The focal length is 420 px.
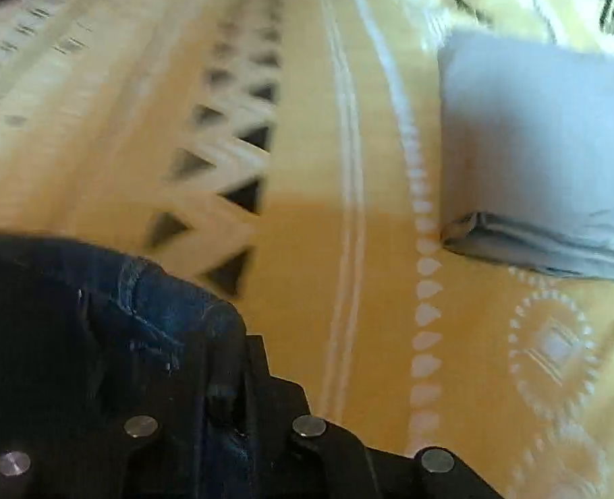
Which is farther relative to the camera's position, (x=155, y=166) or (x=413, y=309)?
(x=155, y=166)

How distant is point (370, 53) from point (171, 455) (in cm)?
49.2

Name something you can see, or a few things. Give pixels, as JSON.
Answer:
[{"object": "neatly folded grey cloth", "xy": [577, 168]}]

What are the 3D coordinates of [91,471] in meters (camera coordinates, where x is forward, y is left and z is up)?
(0.061, 0.038, -0.042)

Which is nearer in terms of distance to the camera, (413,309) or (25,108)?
(413,309)

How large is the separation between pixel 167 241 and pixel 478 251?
0.226m

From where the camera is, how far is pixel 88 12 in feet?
2.093

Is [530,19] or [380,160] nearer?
[380,160]

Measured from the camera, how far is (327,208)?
0.316m

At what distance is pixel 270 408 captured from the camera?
0.298ft

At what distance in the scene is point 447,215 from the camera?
0.294m

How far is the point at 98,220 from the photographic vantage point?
0.309m

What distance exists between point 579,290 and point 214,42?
1.646 feet

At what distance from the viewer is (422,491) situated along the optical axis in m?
0.068

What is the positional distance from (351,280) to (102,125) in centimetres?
30.8

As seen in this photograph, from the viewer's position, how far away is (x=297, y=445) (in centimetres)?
7.8

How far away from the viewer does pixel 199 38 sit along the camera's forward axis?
50.3 cm

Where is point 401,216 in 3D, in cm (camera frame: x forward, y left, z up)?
(31.2, -7.3, 2.5)
